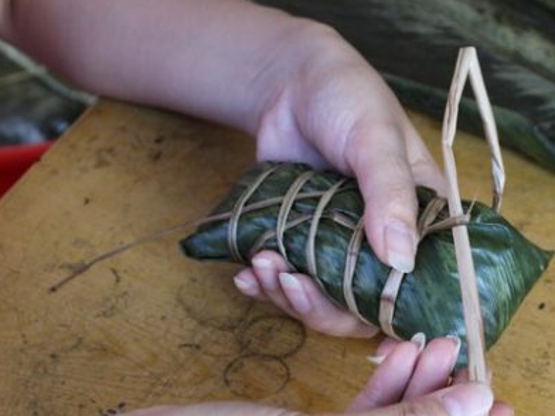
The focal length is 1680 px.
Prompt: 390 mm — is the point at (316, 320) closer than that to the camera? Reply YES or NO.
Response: NO.

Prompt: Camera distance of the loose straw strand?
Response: Approximately 724 mm.

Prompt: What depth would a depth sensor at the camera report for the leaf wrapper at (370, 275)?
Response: Approximately 777 mm.

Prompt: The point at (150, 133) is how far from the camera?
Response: Approximately 908 mm.

